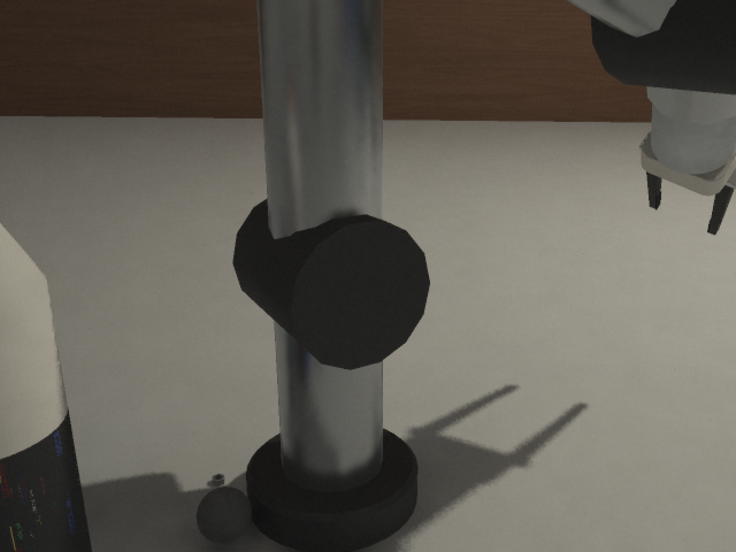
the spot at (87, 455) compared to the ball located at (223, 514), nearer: the ball located at (223, 514)
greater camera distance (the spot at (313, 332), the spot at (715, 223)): the spot at (715, 223)
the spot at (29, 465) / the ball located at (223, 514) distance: 16.9 centimetres
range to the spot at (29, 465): 37.8 centimetres
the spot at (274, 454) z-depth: 57.8 centimetres
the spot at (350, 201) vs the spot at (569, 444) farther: the spot at (569, 444)
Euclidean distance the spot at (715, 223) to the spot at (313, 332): 41.6 centimetres
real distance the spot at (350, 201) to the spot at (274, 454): 23.3 centimetres
